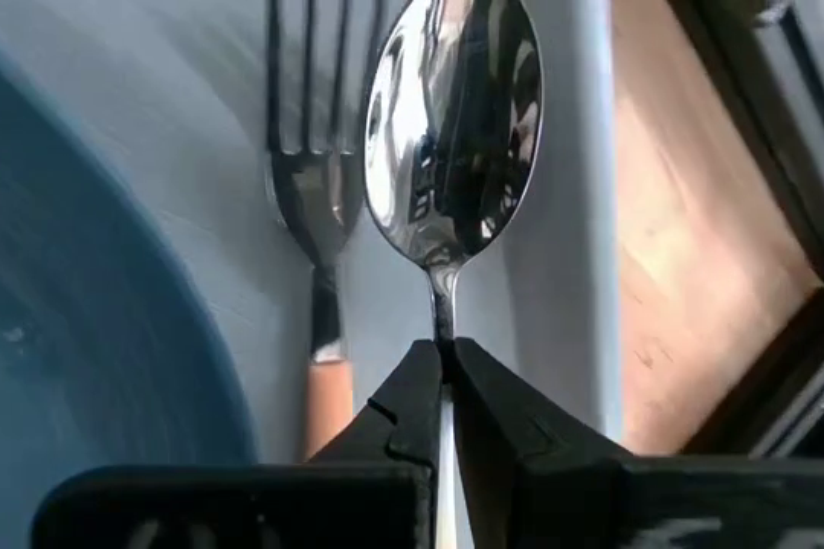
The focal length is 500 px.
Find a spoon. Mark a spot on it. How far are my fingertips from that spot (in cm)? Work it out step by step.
Where the fingertips would meet: at (446, 360), depth ≈ 10.9 cm
Spoon: at (452, 124), depth ≈ 10.0 cm
Forward = object depth - fingertip depth = 10.0 - 10.9 = -0.9 cm
Right of the fingertips ≈ 0.0 cm
Down from the fingertips ≈ -4.9 cm
Total distance = √(forward² + right² + down²) = √((-0.9)² + 0.0² + (-4.9)²) = 5.0 cm
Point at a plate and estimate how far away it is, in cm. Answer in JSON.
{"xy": [38, 305], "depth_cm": 10.4}
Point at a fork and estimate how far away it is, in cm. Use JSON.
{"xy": [309, 153], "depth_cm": 11.7}
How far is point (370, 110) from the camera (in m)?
0.097
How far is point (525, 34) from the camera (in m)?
0.099
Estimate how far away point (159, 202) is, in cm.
10.9
